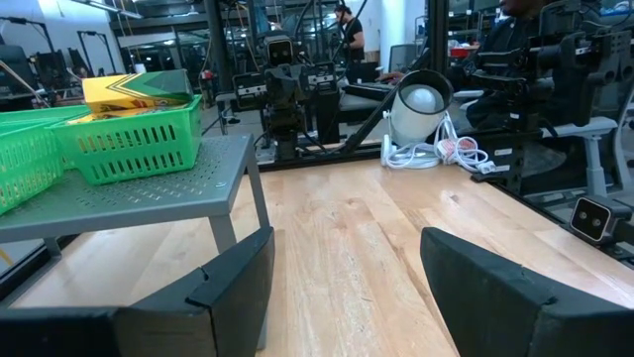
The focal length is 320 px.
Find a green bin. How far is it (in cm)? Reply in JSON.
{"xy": [144, 145], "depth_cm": 28.0}
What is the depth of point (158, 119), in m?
0.273
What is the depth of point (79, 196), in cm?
26.1
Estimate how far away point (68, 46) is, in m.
3.988
